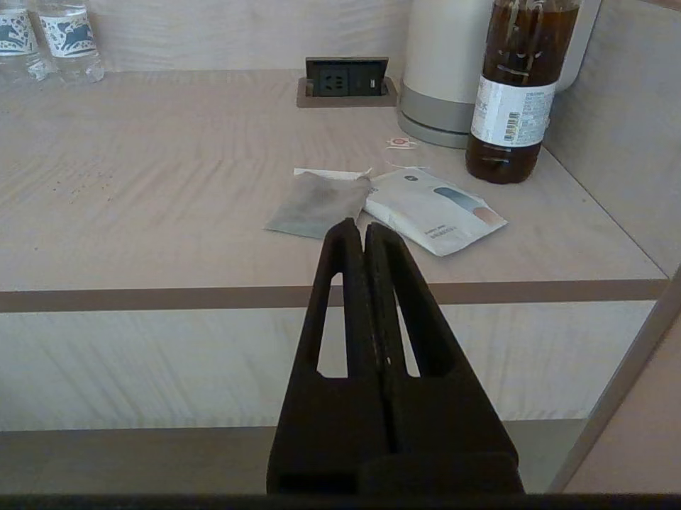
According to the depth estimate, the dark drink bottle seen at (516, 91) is 37 centimetres from the camera.
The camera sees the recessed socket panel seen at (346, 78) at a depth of 61 centimetres.
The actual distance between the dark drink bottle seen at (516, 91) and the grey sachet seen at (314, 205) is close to 19 centimetres.
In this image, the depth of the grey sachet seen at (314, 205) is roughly 38 centimetres.
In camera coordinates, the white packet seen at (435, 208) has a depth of 37 centimetres.
